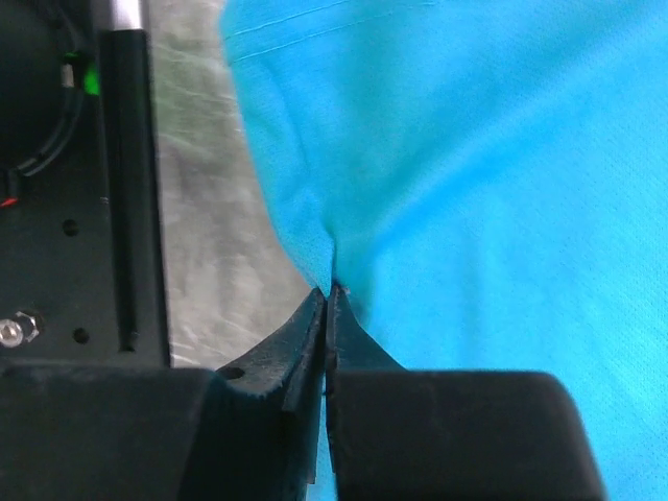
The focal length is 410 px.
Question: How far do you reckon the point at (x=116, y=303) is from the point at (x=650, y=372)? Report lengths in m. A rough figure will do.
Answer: 0.19m

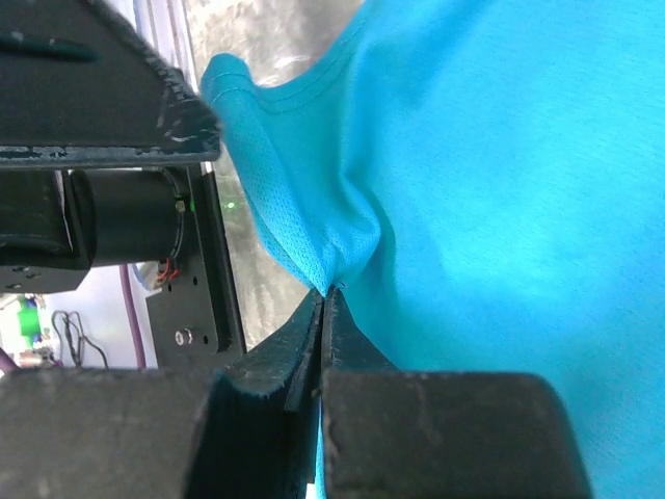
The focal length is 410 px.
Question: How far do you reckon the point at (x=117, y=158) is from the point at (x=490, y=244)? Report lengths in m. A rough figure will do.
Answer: 0.12m

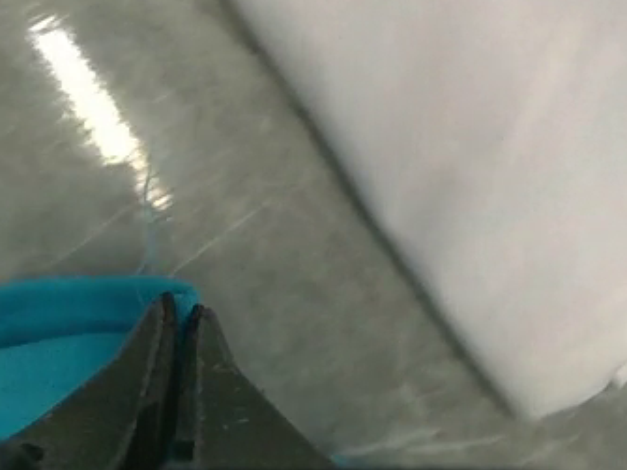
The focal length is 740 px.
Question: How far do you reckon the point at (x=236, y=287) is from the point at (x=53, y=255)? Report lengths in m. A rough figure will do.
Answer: 0.05m

